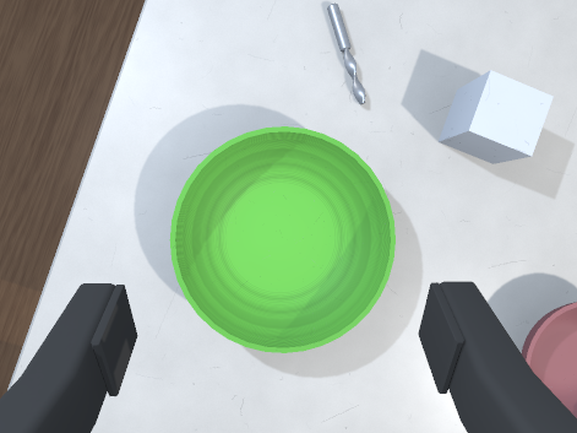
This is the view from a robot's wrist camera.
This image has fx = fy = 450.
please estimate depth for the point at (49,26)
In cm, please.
about 110.5 centimetres
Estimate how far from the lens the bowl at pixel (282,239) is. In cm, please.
about 28.4 centimetres
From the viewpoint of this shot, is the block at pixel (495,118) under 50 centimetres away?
yes
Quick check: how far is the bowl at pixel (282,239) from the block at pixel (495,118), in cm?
about 14.4 centimetres
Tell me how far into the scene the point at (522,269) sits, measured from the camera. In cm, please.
about 30.4 centimetres
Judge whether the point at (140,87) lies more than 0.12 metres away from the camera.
yes
